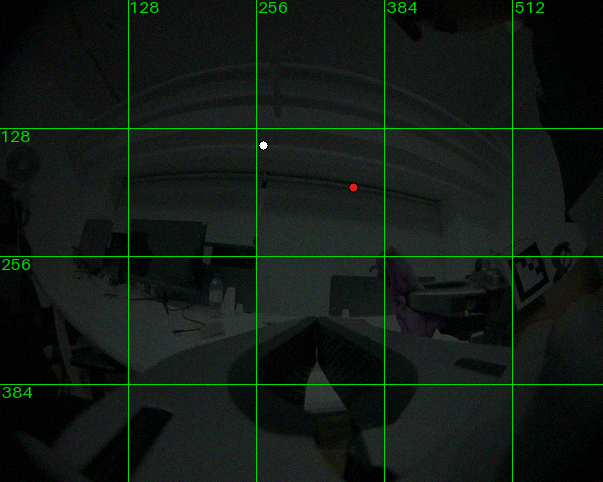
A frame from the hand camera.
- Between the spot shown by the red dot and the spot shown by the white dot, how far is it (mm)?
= 783
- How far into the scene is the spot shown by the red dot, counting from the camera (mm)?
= 1214
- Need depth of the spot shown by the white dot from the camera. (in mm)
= 1059
